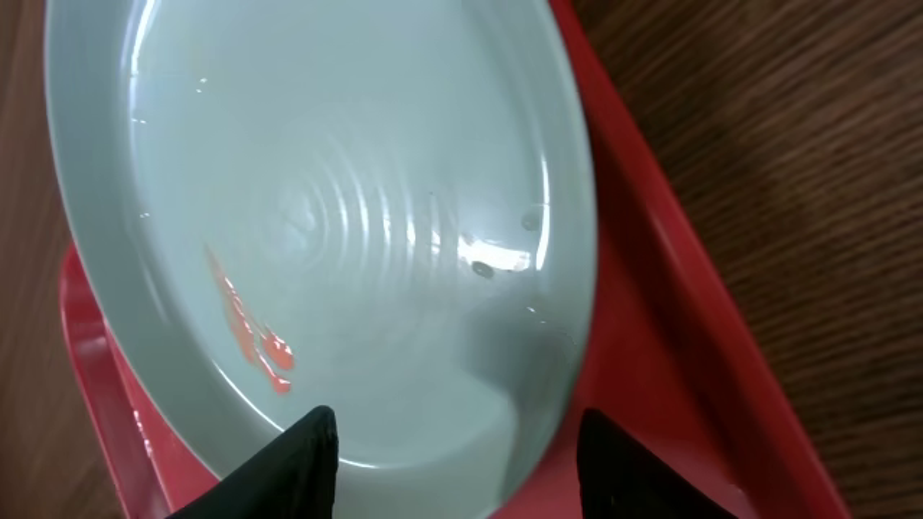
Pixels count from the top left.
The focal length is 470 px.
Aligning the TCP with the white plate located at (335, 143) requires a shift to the left.
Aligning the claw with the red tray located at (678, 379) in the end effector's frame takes forty-four millimetres to the right and eleven millimetres up.
